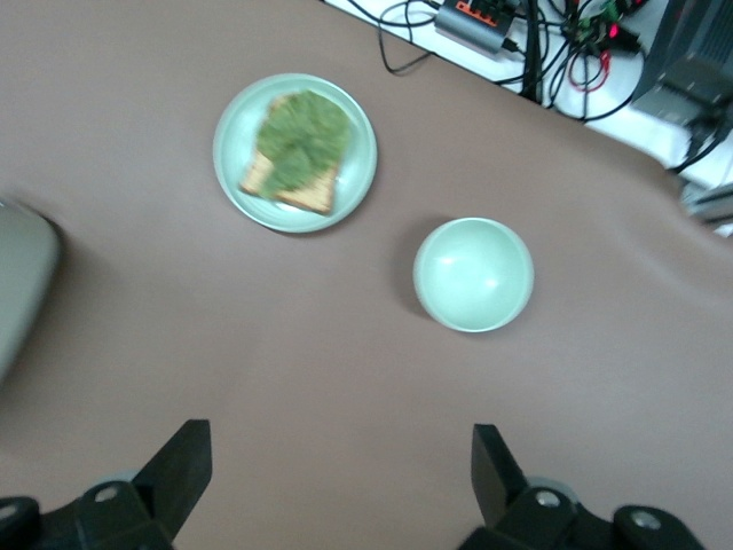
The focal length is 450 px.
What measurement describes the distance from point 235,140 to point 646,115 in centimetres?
54.0

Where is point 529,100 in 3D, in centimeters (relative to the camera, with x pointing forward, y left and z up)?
(58.4, -21.1, 23.8)

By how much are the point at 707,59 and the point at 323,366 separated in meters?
0.56

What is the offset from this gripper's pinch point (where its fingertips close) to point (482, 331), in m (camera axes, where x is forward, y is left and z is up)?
(0.357, -0.142, 0.002)

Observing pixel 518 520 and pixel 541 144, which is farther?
pixel 541 144

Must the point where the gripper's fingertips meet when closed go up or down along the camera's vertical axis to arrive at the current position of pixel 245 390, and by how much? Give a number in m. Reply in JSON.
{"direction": "down", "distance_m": 0.078}

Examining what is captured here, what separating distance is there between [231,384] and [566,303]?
443 mm

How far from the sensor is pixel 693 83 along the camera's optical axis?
20.18 inches

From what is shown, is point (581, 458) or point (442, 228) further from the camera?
point (581, 458)

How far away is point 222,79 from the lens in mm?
579

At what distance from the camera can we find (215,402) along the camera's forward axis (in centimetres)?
56.3

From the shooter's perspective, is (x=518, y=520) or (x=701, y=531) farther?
(x=701, y=531)

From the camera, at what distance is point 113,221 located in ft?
1.87

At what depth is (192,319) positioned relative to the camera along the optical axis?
567 mm

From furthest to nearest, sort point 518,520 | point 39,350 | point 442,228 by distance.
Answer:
point 39,350, point 442,228, point 518,520

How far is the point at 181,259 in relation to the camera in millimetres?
570

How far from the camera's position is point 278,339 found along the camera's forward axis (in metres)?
0.57

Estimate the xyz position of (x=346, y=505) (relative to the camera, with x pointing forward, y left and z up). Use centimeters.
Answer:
(56.0, 3.0, -28.6)

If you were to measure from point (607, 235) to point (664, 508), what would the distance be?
359 mm

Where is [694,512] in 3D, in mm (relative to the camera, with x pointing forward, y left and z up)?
(567, -417, -299)

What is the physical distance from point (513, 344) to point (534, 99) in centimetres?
32.4

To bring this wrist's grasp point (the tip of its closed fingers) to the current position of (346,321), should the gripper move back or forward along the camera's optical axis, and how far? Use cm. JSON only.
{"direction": "forward", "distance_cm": 40.6}

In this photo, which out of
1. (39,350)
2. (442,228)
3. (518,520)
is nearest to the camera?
(518,520)

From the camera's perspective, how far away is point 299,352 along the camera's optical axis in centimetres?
56.7

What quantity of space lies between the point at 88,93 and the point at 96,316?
292 mm

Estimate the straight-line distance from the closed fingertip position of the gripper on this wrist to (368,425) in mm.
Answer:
419

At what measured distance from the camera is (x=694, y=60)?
0.49m
